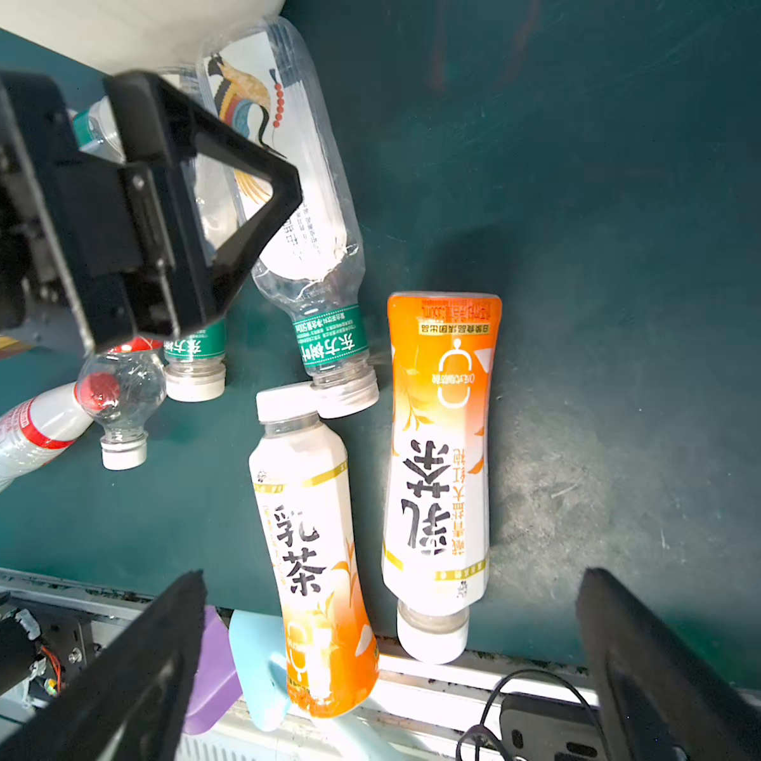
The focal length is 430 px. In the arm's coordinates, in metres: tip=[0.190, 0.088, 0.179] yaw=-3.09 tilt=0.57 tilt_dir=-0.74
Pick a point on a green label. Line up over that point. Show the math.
Green label: pixel (332, 339)
Where the gripper would land: (489, 438)
Offset right in the picture ≈ -0.090 m
Offset up in the picture ≈ 0.047 m
Picture right, in the arm's axes = (cos(yaw), sin(yaw)) = (cos(-3.09), sin(-3.09)) = (-0.999, -0.052)
Picture up, in the arm's axes = (-sin(yaw), cos(yaw)) = (0.052, -0.999)
Move = offset right · picture right + offset up · picture up = -0.090 · (-0.999, -0.052) + 0.047 · (0.052, -0.999) = (0.092, -0.042) m
New position = tip + move = (0.190, 0.088) + (0.092, -0.042) = (0.282, 0.046) m
Distance to move = √(0.092² + (-0.042)²) = 0.101 m
Lined up already (within 0.02 m)? 0.101 ≥ 0.02, so no
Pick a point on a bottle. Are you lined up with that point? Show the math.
Bottle: pixel (299, 461)
Where the gripper would land: (489, 438)
Offset right in the picture ≈ -0.109 m
Offset up in the picture ≈ -0.021 m
Picture right, in the arm's axes = (cos(yaw), sin(yaw)) = (cos(-3.09), sin(-3.09)) = (-0.999, -0.052)
Picture up, in the arm's axes = (-sin(yaw), cos(yaw)) = (0.052, -0.999)
Move = offset right · picture right + offset up · picture up = -0.109 · (-0.999, -0.052) + (-0.021) · (0.052, -0.999) = (0.108, 0.027) m
New position = tip + move = (0.190, 0.088) + (0.108, 0.027) = (0.298, 0.115) m
Distance to move = √(0.108² + 0.027²) = 0.111 m
Lined up (within 0.02 m)? 0.111 ≥ 0.02, so no
